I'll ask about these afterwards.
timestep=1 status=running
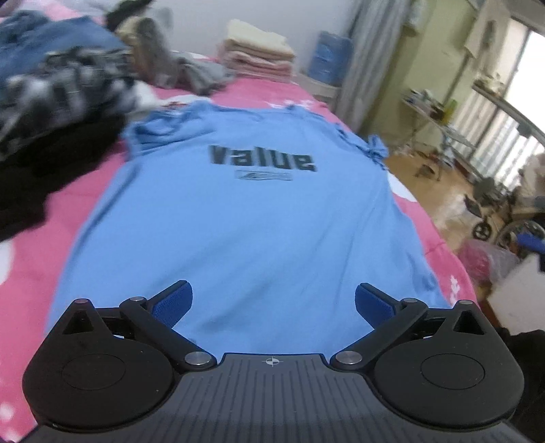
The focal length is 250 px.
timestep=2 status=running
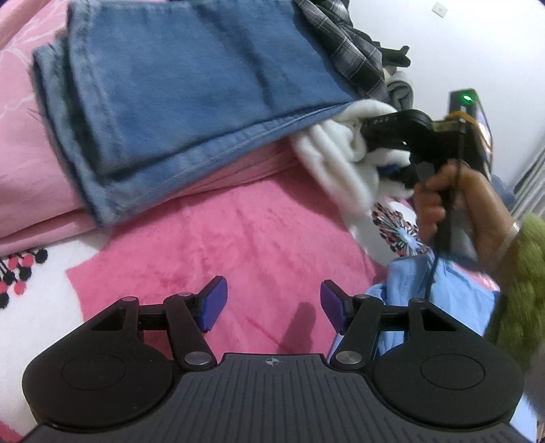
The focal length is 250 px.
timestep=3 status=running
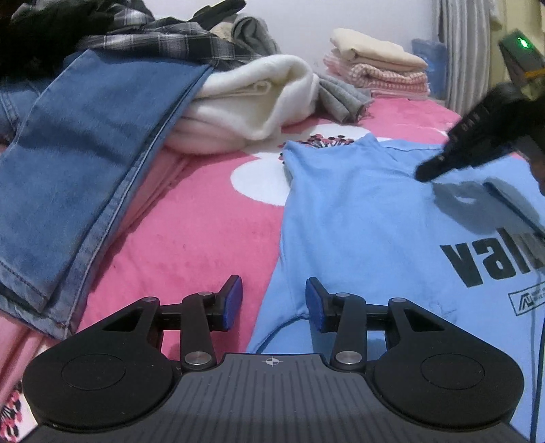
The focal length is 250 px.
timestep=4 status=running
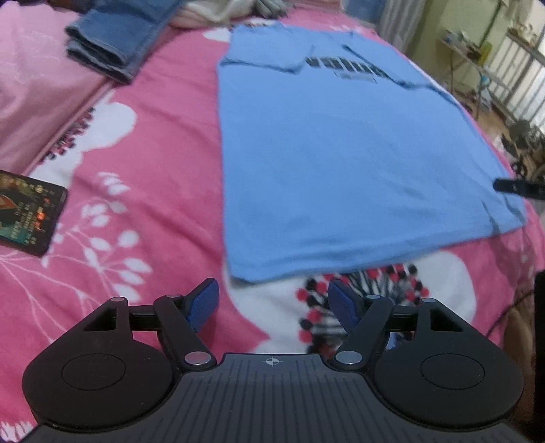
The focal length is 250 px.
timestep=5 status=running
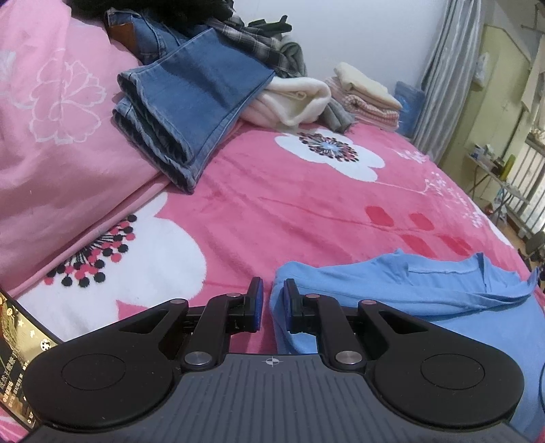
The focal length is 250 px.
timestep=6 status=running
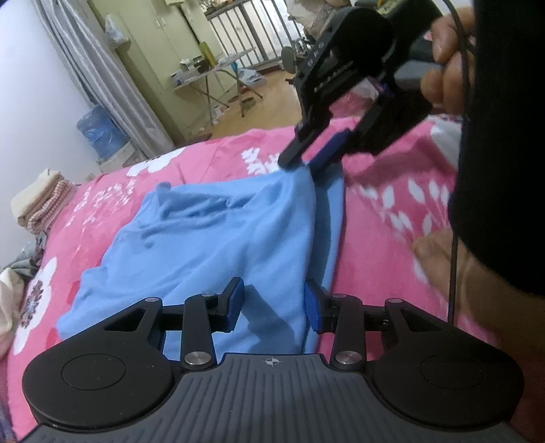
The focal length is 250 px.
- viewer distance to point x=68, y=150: 1308 mm
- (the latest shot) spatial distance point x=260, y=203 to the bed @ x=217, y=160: 155 mm
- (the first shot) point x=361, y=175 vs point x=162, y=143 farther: point x=361, y=175
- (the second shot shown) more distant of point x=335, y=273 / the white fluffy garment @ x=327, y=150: the white fluffy garment @ x=327, y=150
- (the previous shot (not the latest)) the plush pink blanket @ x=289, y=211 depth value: 273 mm
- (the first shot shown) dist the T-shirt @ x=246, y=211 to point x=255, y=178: 66 mm
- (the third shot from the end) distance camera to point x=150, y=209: 180 mm
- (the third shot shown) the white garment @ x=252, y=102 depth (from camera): 275 mm
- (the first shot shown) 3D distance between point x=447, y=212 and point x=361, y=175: 1576 mm
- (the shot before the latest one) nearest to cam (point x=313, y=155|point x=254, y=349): point x=254, y=349
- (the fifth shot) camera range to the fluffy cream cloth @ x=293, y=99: 447 mm
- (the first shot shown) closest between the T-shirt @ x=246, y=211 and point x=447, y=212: the T-shirt @ x=246, y=211
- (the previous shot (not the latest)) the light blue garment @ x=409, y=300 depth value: 193 mm
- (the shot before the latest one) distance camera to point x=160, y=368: 53 mm
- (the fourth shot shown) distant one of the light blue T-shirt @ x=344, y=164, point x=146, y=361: the light blue T-shirt @ x=344, y=164
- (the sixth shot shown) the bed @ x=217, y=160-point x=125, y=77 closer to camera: the bed @ x=217, y=160
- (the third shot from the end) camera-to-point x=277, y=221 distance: 197 mm
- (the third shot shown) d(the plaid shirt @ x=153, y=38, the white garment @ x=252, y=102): 145 mm
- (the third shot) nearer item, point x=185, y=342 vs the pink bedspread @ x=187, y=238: point x=185, y=342
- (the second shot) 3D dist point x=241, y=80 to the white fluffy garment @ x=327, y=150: 119 mm
